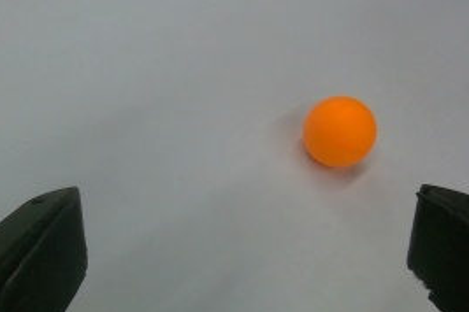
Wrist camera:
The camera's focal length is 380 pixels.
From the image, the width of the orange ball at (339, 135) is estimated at 4 cm.
